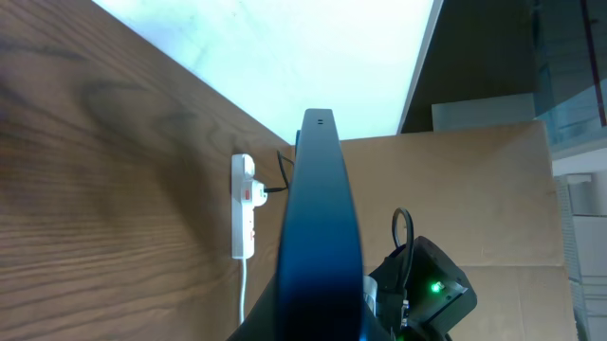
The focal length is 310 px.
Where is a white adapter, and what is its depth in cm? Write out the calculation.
Position in the image: (249, 197)
Edge pixels: (249, 155), (249, 257)
Apparent span = 257 - 155 = 102 px
Physical span ≈ 20.3 cm
Depth = focal length * physical span / apparent span = 310 * 20.3 / 102 = 61.7 cm
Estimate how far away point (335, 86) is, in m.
0.582
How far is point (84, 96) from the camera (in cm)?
30.0
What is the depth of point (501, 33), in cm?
76.2
